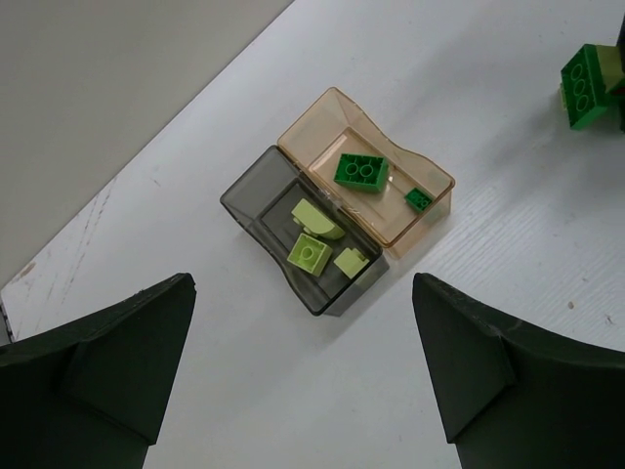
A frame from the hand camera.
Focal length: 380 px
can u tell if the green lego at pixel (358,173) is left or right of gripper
Right.
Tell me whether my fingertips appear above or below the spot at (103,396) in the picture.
Above.
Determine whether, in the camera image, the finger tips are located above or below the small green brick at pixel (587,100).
Below.
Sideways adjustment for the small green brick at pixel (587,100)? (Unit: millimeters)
Right 230 mm.
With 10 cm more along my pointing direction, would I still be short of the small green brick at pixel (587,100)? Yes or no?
Yes.
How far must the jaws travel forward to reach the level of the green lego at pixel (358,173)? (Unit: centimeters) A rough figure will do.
21 cm.
